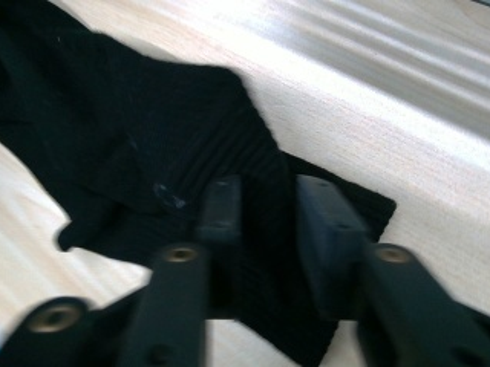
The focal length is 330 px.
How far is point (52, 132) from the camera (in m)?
0.167
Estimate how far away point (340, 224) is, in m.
0.075
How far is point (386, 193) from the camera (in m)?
0.131
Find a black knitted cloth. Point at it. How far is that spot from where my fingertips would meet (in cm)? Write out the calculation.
Where the fingertips would meet: at (266, 202), depth ≈ 11.2 cm
Black knitted cloth: at (126, 126), depth ≈ 15.4 cm
Forward = object depth - fingertip depth = 15.4 - 11.2 = 4.2 cm
Right of the fingertips ≈ -6.1 cm
Down from the fingertips ≈ -3.3 cm
Straight-line distance = √(forward² + right² + down²) = √(4.2² + (-6.1)² + (-3.3)²) = 8.1 cm
